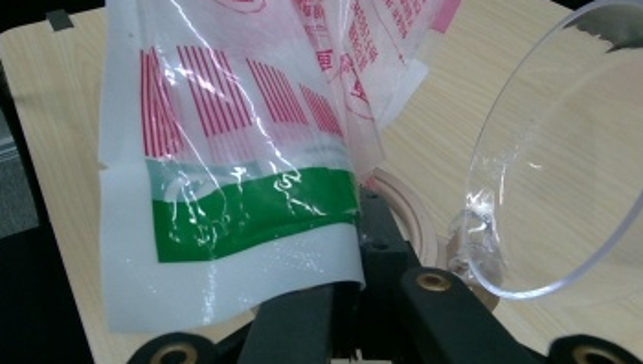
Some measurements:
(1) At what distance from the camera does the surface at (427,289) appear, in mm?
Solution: 74 millimetres.
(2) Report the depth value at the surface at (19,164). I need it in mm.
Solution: 1120 millimetres.
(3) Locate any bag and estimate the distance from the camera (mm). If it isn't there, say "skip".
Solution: (241,157), 86 millimetres
